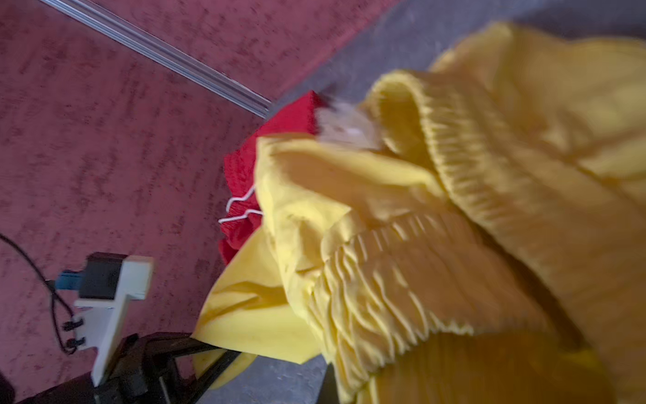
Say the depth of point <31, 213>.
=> 0.612 m from the camera.
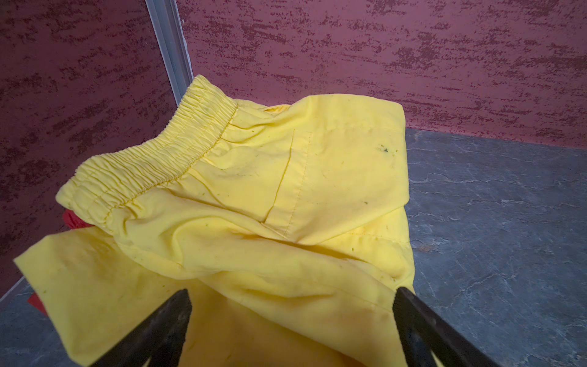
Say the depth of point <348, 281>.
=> 0.124 m from the camera.
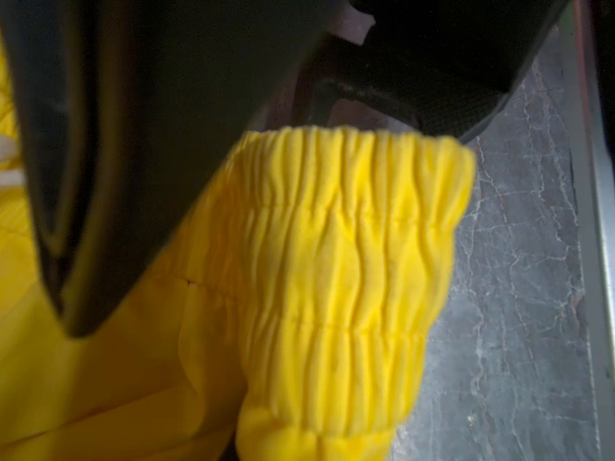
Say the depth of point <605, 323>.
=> 0.118 m from the camera.
